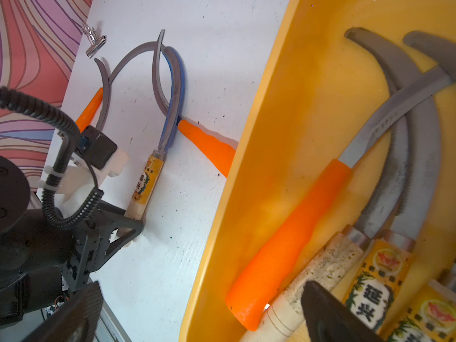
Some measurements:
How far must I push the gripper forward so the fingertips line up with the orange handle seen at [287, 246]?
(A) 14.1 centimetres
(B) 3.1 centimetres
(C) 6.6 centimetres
C

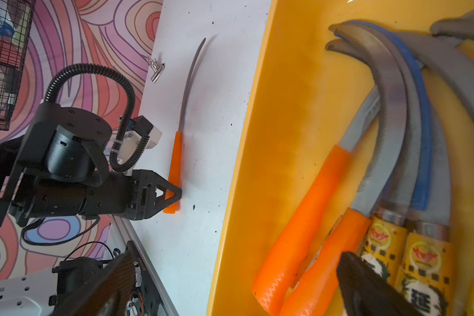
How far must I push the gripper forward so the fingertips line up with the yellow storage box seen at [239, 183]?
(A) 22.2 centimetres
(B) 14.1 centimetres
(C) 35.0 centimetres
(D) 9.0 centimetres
D

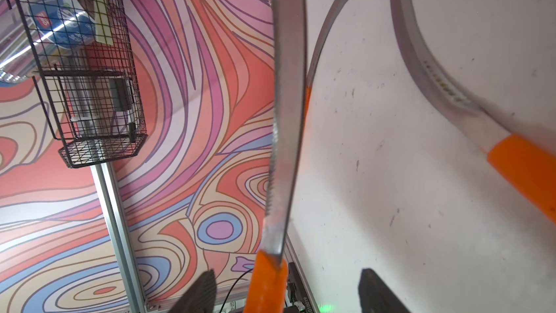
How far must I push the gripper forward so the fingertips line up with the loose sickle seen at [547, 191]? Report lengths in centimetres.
0.7 centimetres

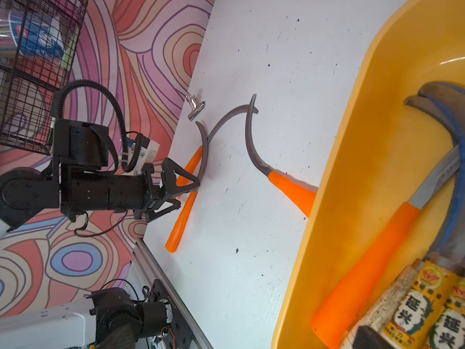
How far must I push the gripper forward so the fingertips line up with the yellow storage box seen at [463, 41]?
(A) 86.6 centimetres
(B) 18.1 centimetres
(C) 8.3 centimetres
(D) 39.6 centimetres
B

